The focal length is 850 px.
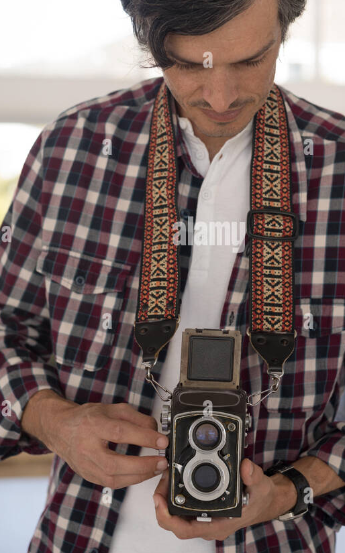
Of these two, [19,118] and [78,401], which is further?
[19,118]

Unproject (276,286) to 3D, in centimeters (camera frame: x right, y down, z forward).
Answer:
(14, 1, 111)

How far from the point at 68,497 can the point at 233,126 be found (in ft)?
1.79

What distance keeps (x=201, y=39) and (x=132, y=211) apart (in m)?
0.27

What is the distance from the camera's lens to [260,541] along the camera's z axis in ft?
3.74

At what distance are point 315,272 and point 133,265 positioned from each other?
0.25 meters

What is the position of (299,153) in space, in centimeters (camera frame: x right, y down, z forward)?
(18, -17, 118)

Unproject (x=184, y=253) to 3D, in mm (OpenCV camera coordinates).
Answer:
(16, -32, 1164)

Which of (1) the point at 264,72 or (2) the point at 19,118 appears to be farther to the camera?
(2) the point at 19,118

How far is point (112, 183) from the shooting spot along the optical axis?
1198 mm

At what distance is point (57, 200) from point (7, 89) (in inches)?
276

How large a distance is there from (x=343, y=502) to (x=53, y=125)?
67cm

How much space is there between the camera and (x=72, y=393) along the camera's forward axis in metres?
1.19

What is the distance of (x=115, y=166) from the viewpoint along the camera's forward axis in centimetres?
121

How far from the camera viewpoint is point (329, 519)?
3.88 feet

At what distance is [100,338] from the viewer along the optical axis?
1.17 metres

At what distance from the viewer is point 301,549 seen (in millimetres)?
1156

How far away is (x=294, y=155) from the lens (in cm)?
118

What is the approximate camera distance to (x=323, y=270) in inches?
45.1

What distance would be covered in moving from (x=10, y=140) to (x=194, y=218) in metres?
7.16

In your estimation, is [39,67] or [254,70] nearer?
[254,70]
